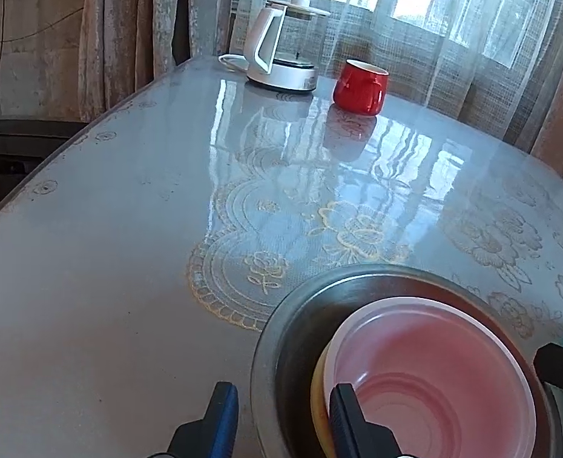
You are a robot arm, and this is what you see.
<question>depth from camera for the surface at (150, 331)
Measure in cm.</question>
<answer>20.7 cm</answer>
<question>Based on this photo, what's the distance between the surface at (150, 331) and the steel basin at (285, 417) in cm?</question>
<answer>10.9 cm</answer>
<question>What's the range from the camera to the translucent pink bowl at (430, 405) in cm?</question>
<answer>18.6 cm</answer>
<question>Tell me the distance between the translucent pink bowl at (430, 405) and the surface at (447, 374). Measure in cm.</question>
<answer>2.2 cm</answer>
